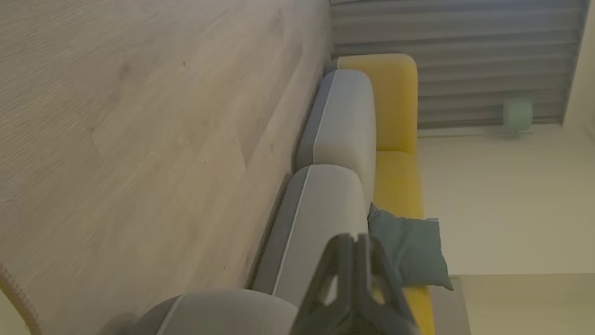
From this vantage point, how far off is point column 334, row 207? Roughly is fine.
1.7 m
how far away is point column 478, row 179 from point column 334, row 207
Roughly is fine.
2.1 m
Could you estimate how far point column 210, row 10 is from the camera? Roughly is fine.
1.3 m
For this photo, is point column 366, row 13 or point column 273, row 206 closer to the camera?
point column 273, row 206
